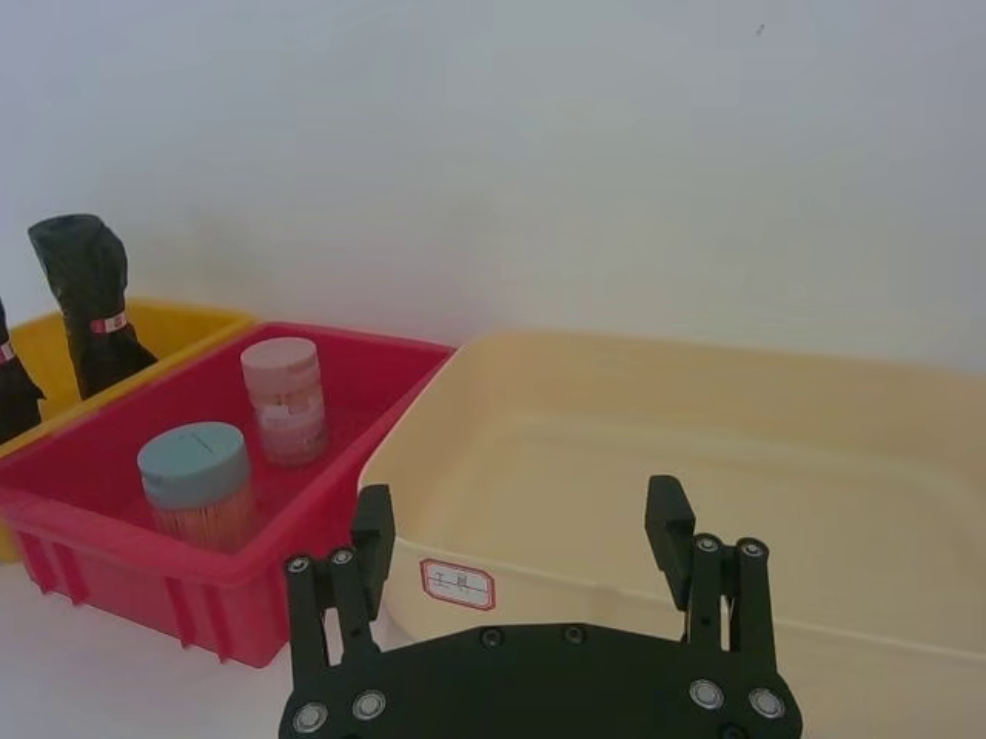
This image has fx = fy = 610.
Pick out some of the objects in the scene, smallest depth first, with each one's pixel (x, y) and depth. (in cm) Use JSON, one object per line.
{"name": "red plastic bin", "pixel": [79, 516], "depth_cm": 27.7}
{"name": "black plastic bag", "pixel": [19, 396], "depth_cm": 37.6}
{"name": "pink lidded jar", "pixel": [281, 374], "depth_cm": 39.0}
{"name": "black plastic bag", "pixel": [85, 264], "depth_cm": 40.7}
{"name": "beige plastic bin", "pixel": [518, 478], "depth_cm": 41.8}
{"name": "yellow plastic bin", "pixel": [176, 333], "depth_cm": 52.2}

